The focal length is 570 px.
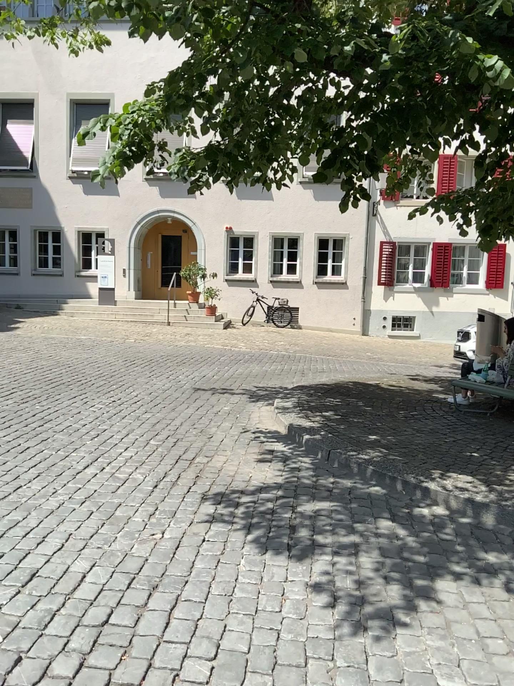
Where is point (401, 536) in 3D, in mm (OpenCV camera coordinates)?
(847, 1150, 3373)

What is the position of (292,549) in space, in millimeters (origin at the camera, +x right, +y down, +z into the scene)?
(187, 1153, 3164)

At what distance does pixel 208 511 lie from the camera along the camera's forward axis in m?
3.63

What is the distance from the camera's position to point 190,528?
11.1ft

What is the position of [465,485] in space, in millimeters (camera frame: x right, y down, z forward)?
(1494, 1035, 4109)

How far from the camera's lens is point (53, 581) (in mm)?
2721

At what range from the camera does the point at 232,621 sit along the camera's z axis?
2.48m

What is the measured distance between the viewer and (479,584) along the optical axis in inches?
113

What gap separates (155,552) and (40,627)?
78cm

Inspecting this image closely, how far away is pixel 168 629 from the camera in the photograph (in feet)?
7.89

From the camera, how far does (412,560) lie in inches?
122

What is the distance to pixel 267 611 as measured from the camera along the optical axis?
257 centimetres

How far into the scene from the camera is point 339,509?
3.74 m

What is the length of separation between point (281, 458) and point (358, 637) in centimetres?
231
